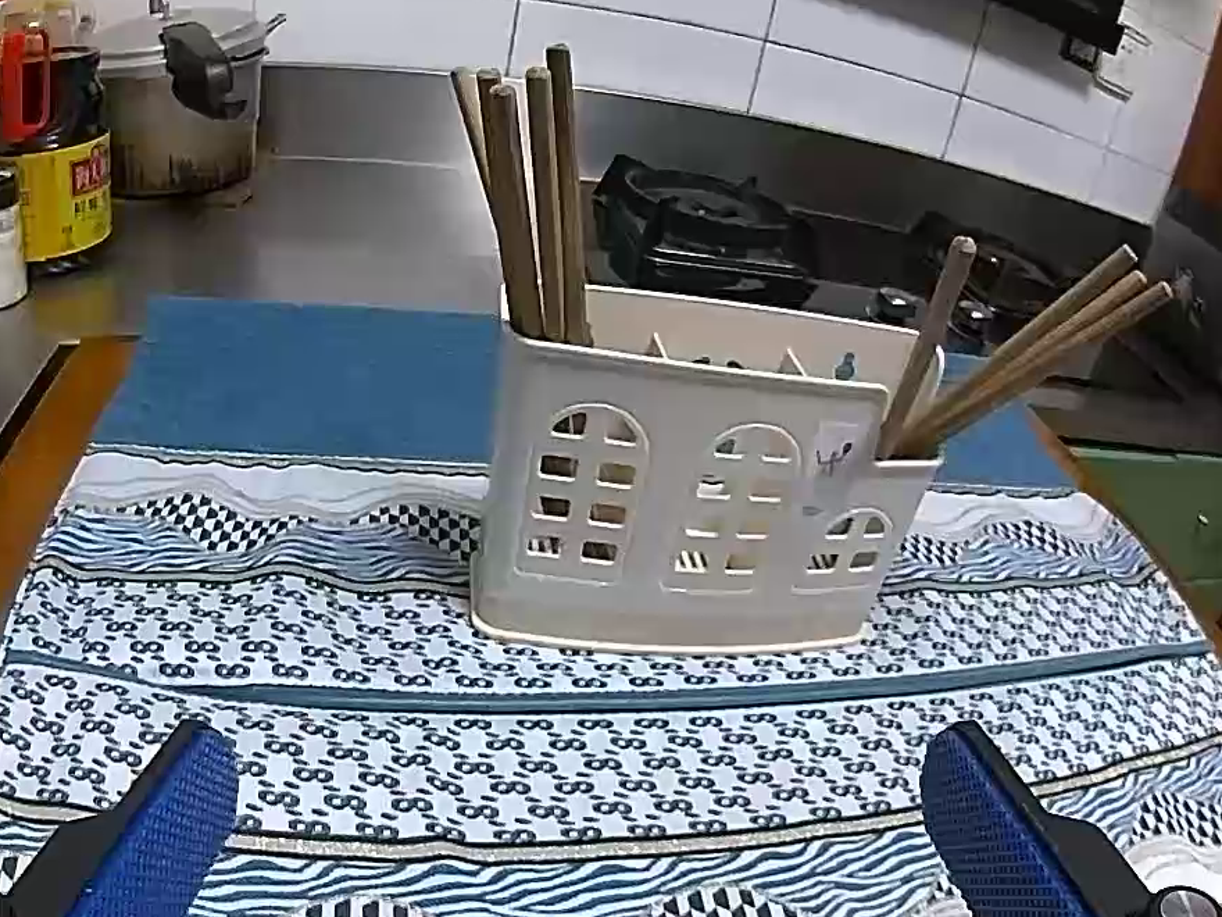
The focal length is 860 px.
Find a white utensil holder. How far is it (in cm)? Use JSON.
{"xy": [689, 488], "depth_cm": 33.0}
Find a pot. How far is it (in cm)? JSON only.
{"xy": [179, 74], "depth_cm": 67.5}
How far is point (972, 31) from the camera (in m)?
1.02
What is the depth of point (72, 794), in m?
0.26
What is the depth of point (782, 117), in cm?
107.9
